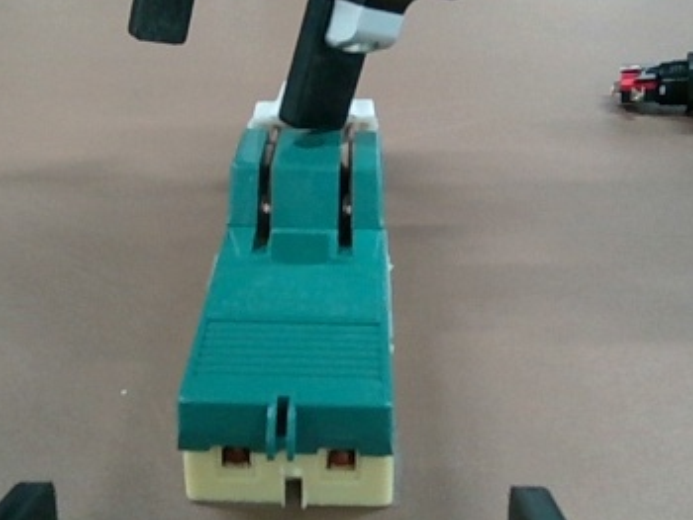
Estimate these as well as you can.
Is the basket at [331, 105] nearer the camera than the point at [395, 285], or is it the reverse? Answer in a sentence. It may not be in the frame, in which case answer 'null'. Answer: null
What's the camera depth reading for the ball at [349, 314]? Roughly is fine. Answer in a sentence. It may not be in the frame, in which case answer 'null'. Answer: null
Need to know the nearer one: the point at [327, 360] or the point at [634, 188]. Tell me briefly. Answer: The point at [327, 360], I think.
